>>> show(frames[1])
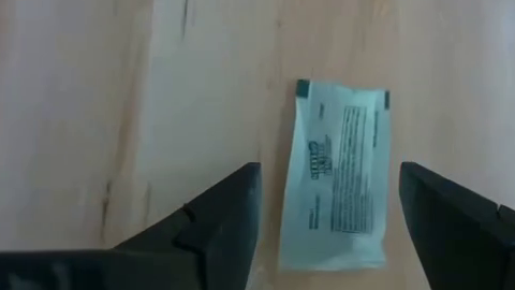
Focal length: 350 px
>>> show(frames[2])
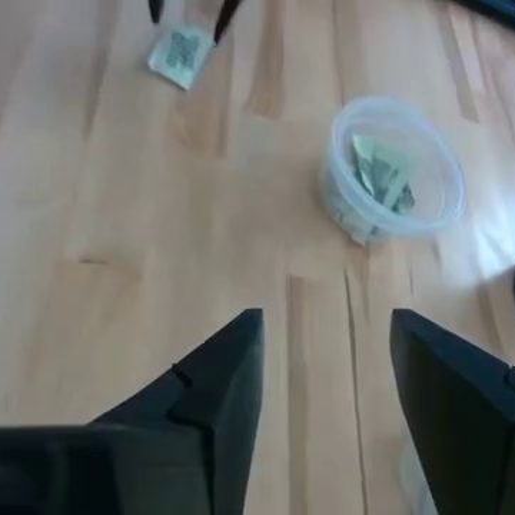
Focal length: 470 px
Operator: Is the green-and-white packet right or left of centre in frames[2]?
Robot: left
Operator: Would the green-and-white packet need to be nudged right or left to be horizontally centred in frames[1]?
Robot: left
